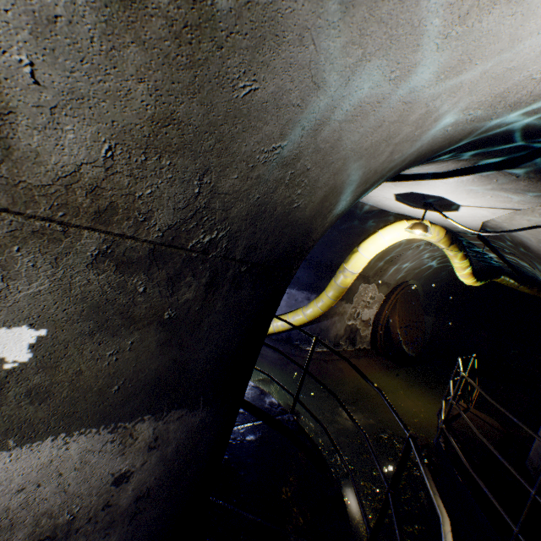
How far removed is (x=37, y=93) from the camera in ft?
2.21

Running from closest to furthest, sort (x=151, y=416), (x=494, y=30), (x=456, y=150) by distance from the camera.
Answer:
(x=494, y=30), (x=151, y=416), (x=456, y=150)

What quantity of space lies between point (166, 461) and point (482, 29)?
2495mm

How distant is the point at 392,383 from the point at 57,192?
10.1 m

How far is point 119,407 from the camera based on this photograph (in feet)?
4.14

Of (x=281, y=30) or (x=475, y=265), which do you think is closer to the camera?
(x=281, y=30)

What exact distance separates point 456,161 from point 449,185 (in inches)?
27.0

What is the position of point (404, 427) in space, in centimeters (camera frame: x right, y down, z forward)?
(112, 131, 226)

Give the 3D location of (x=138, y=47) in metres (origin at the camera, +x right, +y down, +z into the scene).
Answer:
(-0.34, -0.58, 0.70)

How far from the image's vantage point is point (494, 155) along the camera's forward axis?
8.61 ft

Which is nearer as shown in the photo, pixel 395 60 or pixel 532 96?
pixel 395 60

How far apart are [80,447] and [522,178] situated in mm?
4141

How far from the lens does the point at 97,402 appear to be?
3.89 ft

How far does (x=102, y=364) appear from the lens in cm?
114

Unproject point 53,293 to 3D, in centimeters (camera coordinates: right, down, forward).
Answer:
(-75, 8, 94)

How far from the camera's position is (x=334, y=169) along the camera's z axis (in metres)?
1.33

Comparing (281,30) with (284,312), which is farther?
(284,312)

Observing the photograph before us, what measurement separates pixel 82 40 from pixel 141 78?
0.45 ft

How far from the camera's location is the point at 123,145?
2.73ft

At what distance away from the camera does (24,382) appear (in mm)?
984

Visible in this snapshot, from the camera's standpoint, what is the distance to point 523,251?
16.3 ft

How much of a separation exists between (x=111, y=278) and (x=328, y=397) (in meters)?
6.89

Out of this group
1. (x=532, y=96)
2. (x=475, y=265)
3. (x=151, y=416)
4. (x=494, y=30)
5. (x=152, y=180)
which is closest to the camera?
(x=152, y=180)
